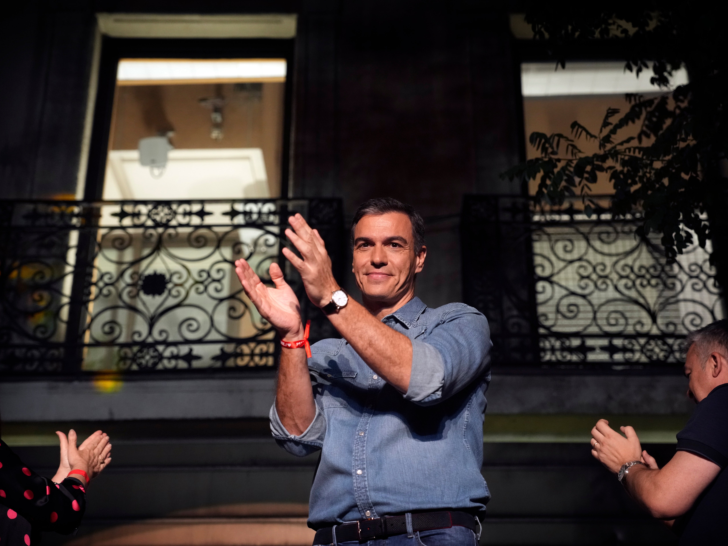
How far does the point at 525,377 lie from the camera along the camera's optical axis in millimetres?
6111

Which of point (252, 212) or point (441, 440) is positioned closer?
point (441, 440)

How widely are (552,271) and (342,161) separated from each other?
252 centimetres

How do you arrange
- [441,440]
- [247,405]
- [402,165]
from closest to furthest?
[441,440] < [247,405] < [402,165]

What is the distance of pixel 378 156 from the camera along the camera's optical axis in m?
7.59

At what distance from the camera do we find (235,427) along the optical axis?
20.8 ft

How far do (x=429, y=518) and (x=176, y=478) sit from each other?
496 centimetres

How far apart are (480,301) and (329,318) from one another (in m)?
4.76

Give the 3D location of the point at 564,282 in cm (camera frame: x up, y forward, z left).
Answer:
(-10, 696, -202)

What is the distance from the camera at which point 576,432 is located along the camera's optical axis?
6.45m

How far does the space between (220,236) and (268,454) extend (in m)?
2.32

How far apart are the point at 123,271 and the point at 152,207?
719 mm

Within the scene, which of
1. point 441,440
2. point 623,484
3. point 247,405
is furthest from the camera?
point 247,405

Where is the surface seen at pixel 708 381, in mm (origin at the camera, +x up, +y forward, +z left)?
(-409, 2596, -1290)

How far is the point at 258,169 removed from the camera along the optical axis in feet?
26.3

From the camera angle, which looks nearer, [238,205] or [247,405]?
[247,405]

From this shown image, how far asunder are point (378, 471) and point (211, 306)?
5319 millimetres

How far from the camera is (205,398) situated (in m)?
6.10

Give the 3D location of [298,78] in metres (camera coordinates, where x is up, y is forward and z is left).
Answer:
(2.23, 7.97, 0.75)

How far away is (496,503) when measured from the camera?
19.8 ft

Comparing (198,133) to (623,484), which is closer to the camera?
(623,484)

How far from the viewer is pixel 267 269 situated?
23.0ft

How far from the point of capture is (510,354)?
637cm
